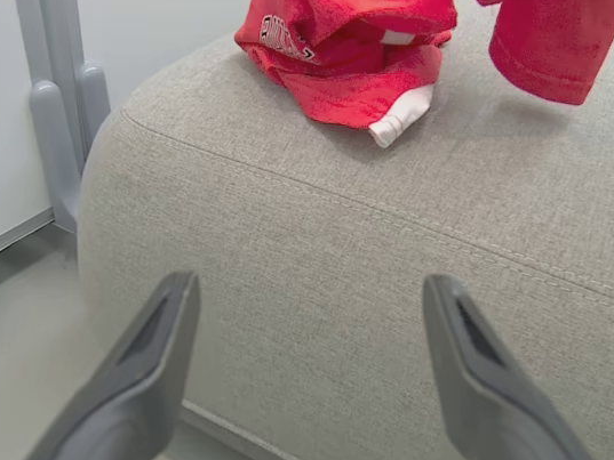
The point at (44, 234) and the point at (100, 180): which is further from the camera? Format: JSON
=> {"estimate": "point at (44, 234)"}
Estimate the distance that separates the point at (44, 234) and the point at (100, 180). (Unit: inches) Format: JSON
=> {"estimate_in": 17.3}
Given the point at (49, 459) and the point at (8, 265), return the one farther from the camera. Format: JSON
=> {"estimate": "point at (8, 265)"}
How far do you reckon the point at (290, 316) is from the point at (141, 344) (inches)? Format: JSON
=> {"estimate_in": 10.2}
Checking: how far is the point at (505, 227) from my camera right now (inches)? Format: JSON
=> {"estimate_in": 12.0}
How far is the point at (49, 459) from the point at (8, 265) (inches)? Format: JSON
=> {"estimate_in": 29.2}
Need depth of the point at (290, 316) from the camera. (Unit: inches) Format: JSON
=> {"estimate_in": 13.4}
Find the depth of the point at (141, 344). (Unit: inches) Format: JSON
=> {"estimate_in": 3.3}
